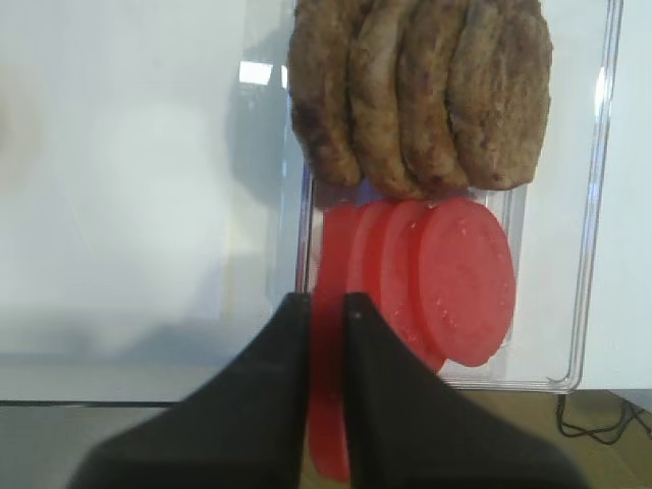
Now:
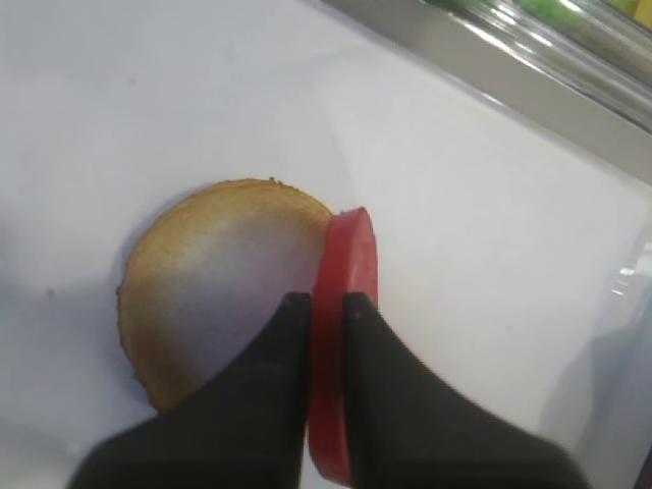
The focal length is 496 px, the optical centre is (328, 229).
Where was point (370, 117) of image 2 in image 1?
out of view
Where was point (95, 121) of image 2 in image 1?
out of view
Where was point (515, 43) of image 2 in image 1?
out of view
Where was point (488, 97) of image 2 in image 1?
out of view
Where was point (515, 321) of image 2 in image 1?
[164, 59]
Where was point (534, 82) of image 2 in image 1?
out of view
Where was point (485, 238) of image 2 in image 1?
out of view
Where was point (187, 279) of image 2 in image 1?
out of view
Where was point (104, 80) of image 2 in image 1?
out of view
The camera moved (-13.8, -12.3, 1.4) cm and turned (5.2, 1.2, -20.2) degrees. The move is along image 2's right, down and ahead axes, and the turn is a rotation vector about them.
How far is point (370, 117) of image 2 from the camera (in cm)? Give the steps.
Match in image 1: out of view, so can't triangulate
Depth by eye: about 21.0 cm
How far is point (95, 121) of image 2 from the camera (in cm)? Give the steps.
Match in image 1: out of view, so can't triangulate
Depth by eye: about 19.0 cm
